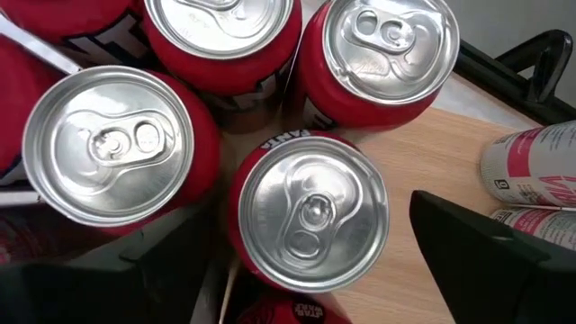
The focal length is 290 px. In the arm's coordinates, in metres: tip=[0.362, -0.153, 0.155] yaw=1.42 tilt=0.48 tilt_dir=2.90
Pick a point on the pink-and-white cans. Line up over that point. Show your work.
Pink-and-white cans: pixel (531, 166)
Where the gripper would land: (314, 211)
Offset right in the picture ≈ 0.158 m
Offset up in the picture ≈ 0.026 m
Picture right, in the arm's axes = (cos(yaw), sin(yaw)) = (cos(1.42), sin(1.42)) = (0.150, 0.989)
Picture up, in the arm's axes = (-sin(yaw), cos(yaw)) = (-0.989, 0.150)
Move = offset right × picture right + offset up × picture up = 0.158 × (0.150, 0.989) + 0.026 × (-0.989, 0.150) = (-0.002, 0.160) m
New position = tip + move = (0.362, -0.153) + (-0.002, 0.160) = (0.360, 0.007) m
Distance to move = √((-0.002)² + 0.160²) = 0.160 m
Lined up already (within 0.02 m)? 0.160 ≥ 0.02, so no
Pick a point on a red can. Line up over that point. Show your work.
Red can: pixel (310, 211)
Where the gripper would land: (314, 211)
Offset right in the picture ≈ -0.003 m
Offset up in the picture ≈ 0.001 m
Picture right, in the arm's axes = (cos(yaw), sin(yaw)) = (cos(1.42), sin(1.42)) = (0.150, 0.989)
Picture up, in the arm's axes = (-sin(yaw), cos(yaw)) = (-0.989, 0.150)
Move = offset right × picture right + offset up × picture up = -0.003 × (0.150, 0.989) + 0.001 × (-0.989, 0.150) = (-0.001, -0.003) m
New position = tip + move = (0.362, -0.153) + (-0.001, -0.003) = (0.361, -0.156) m
Distance to move = √((-0.001)² + (-0.003)²) = 0.003 m
Lined up already (within 0.02 m)? 0.003 < 0.02, so yes
